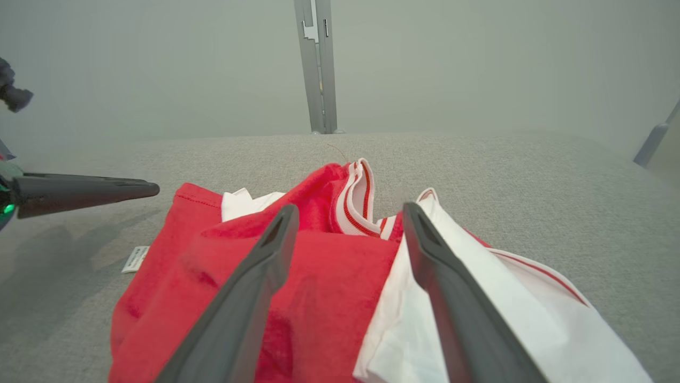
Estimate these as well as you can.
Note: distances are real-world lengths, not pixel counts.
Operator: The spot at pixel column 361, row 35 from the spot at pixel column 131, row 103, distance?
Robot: About 62.7 cm.
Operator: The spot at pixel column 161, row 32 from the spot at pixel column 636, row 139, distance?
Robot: About 131.0 cm.
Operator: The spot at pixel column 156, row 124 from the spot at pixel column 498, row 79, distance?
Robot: About 91.8 cm.
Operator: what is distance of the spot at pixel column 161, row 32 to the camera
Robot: It's about 59.8 cm away.
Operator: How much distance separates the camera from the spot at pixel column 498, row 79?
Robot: Its depth is about 65.1 cm.
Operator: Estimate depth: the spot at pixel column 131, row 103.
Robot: Close to 69.4 cm.
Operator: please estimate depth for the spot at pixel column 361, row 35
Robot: 60.2 cm.
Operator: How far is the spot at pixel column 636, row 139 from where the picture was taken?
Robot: The camera is 73.3 cm from the spot at pixel column 636, row 139.
